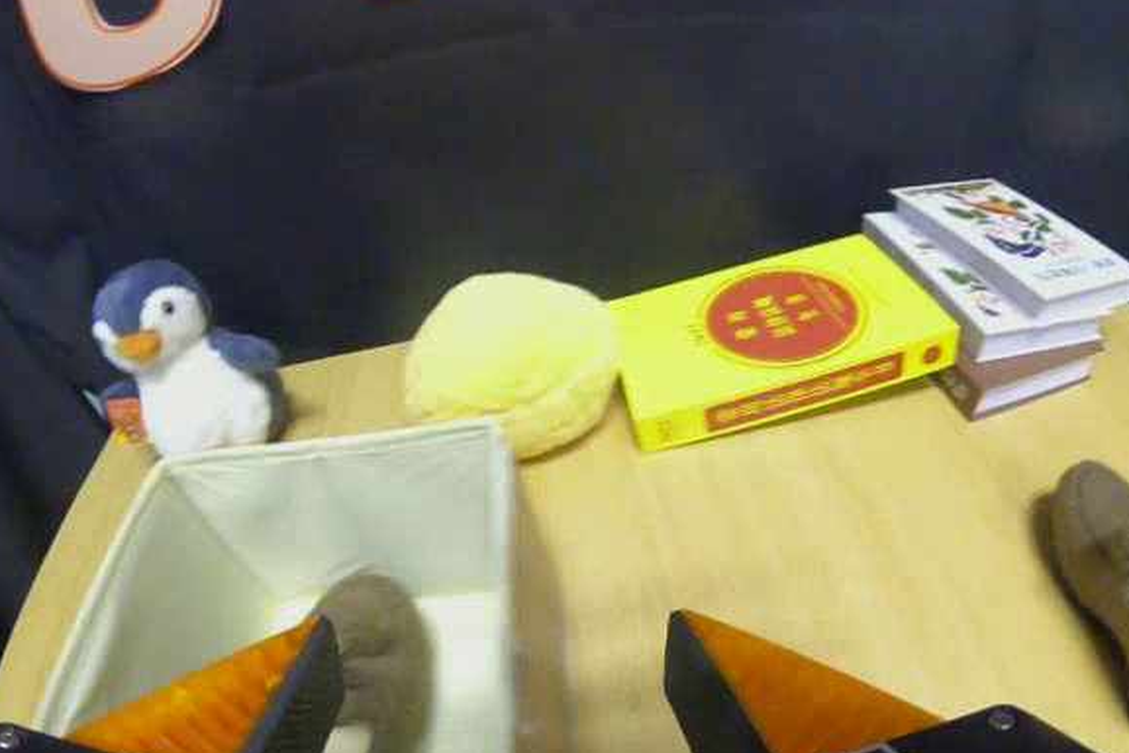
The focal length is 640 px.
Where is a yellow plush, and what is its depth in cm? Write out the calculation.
Pixel: (514, 344)
Edge pixels: (422, 326), (608, 393)
Size in pixels = √((608 − 422)² + (393 − 326)²) = 198 px
True size ≈ 14.6 cm
Depth = focal length × true size / size in pixels = 640 × 14.6 / 198 = 47.2 cm
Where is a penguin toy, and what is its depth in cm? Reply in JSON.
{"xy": [210, 387], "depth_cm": 50.4}
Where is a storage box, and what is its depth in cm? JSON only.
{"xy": [767, 338], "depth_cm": 47.6}
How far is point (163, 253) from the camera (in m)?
0.723
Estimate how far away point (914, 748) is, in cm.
6.5
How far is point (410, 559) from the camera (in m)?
0.361
